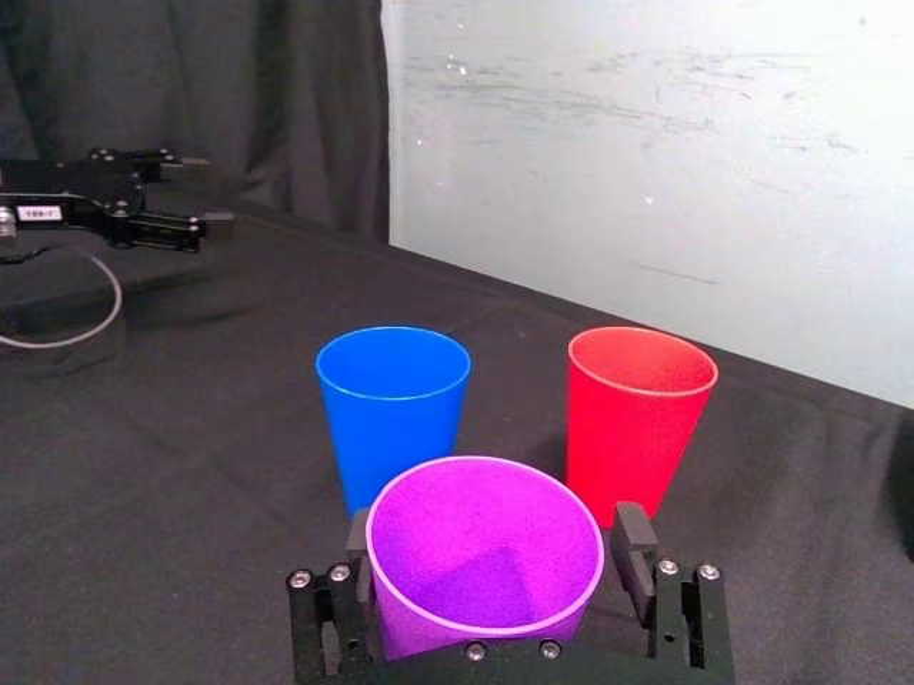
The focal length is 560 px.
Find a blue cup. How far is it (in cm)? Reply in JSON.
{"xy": [392, 378], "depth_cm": 27.1}
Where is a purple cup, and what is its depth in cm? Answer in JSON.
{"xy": [487, 550], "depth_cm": 18.6}
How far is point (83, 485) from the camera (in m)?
0.272
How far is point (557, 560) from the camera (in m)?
0.175
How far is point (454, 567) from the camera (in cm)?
18.6
